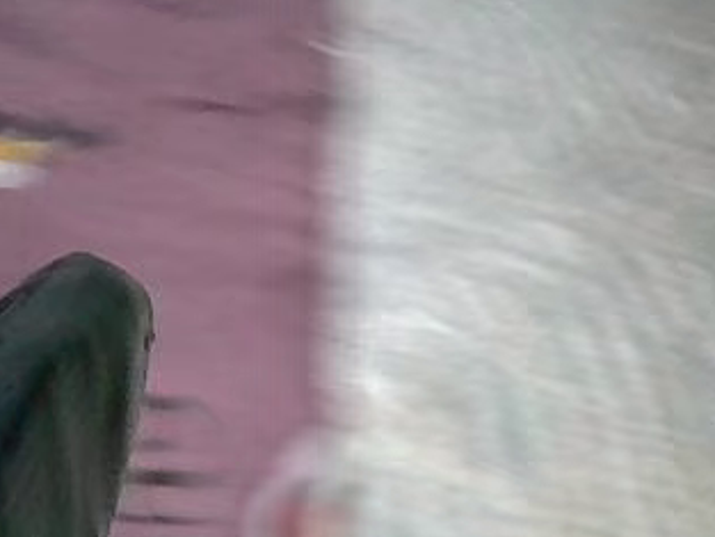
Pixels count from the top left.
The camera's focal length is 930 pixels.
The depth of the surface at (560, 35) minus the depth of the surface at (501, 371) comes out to 41.9 cm.
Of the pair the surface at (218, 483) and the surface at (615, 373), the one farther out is the surface at (615, 373).
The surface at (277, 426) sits 53.4 cm from the camera.
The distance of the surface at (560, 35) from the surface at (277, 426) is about 67.1 cm.
